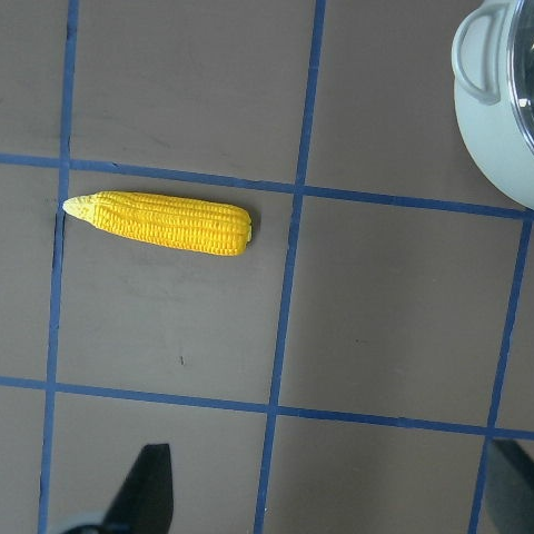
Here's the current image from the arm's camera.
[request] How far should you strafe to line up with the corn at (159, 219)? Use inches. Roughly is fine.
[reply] 5 in to the left
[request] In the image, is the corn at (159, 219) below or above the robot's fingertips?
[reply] Above
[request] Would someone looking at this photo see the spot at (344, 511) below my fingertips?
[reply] Yes
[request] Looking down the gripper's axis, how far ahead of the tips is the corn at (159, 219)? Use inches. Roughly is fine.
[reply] Approx. 13 in
